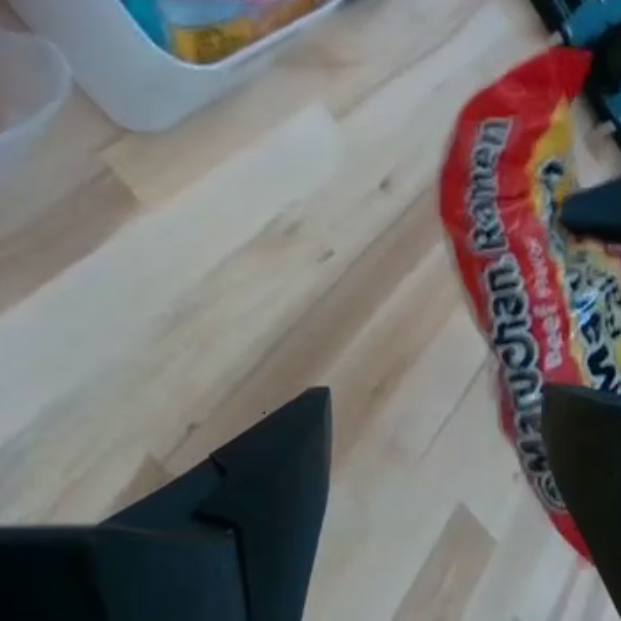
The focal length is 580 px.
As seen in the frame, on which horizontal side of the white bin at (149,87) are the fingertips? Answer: Right.
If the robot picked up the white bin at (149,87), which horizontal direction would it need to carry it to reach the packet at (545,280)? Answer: Right.
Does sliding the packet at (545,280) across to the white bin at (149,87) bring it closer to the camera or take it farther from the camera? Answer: Farther.
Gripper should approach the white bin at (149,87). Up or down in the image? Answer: Up.
